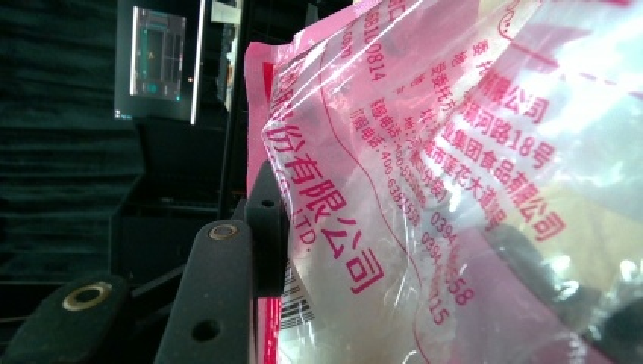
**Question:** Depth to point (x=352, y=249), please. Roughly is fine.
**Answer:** 0.09 m

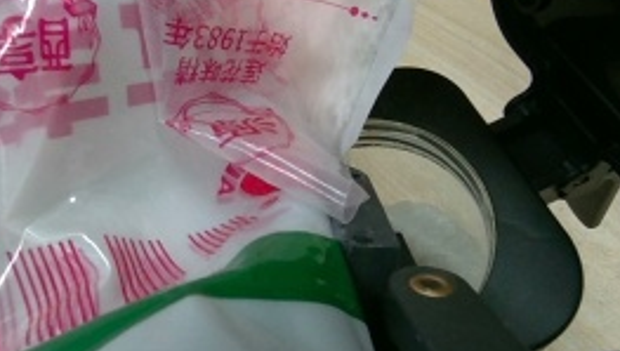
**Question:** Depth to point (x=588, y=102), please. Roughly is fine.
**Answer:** 0.11 m

